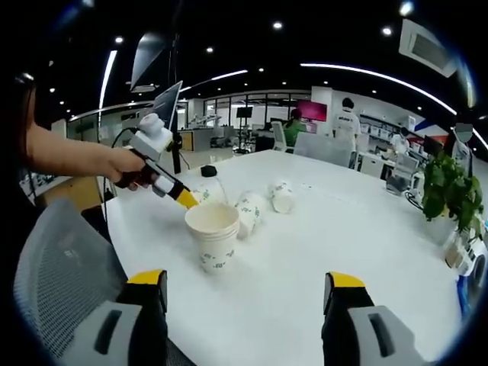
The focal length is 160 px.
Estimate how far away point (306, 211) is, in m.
0.42
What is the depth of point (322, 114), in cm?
246.7
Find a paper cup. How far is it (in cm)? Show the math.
Position in the image: (280, 190)
Edges: (279, 180), (284, 213)
Apparent size = √((284 - 279)² + (213 - 180)²) = 33 px
Physical size ≈ 8.7 cm
Distance = focal length × physical size / apparent size = 160 × 8.7 / 33 = 42.2 cm
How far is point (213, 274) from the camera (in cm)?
23.2
